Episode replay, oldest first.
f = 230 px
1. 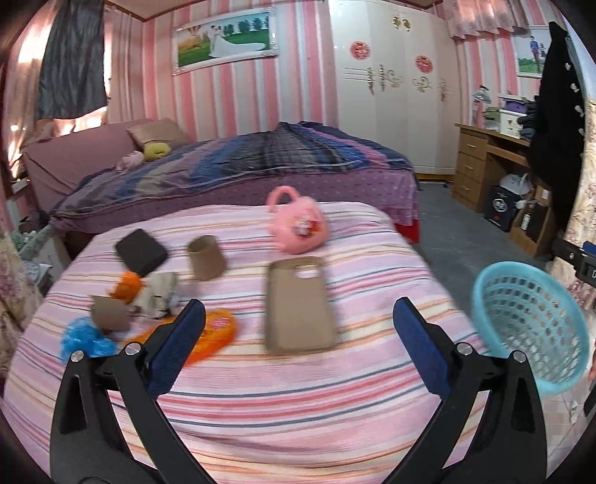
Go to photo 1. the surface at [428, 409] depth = 13 cm
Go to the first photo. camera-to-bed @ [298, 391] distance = 17 cm
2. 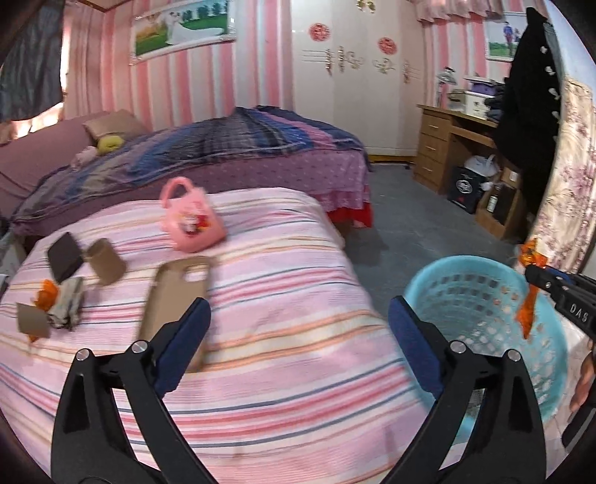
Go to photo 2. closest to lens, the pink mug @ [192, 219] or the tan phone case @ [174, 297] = The tan phone case
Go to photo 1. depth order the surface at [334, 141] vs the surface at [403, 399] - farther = The surface at [334, 141]
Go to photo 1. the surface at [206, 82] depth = 217 cm
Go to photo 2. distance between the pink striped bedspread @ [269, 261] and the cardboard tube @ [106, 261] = 22 cm
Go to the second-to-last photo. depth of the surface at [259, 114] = 245 cm
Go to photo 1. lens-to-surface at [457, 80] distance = 173 cm
